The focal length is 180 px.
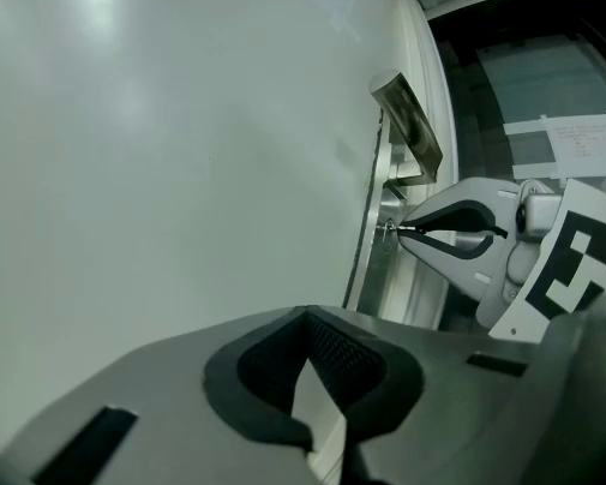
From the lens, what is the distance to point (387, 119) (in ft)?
0.601

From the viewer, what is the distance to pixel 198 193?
90 millimetres

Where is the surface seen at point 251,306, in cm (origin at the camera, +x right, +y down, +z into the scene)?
(-3.4, 4.4, 11.9)

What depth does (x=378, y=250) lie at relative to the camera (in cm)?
18.4

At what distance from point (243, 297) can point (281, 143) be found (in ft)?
0.353

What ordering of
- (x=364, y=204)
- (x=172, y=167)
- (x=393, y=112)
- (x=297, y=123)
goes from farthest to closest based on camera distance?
(x=364, y=204), (x=297, y=123), (x=393, y=112), (x=172, y=167)

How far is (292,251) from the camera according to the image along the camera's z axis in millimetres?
133

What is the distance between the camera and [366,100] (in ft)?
0.546

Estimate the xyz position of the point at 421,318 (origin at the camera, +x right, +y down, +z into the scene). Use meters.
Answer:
(0.165, 0.112, 0.222)

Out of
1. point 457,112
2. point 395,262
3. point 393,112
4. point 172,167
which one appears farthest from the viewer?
point 457,112

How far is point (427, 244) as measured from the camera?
14.4 centimetres

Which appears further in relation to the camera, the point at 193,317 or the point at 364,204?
the point at 364,204

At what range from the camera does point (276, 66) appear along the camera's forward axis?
3.94 inches

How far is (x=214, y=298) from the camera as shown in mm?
103

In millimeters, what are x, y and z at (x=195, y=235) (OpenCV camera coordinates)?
(-60, -3, 92)

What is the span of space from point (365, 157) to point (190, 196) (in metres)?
0.168

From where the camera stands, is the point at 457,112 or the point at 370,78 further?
the point at 457,112

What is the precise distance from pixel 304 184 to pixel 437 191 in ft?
0.735

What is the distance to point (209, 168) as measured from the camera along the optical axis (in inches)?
3.58

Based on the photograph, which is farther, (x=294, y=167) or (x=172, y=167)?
(x=294, y=167)

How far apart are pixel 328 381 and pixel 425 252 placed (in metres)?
0.129

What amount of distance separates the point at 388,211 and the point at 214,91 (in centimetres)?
19.1

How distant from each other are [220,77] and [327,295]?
0.612 feet
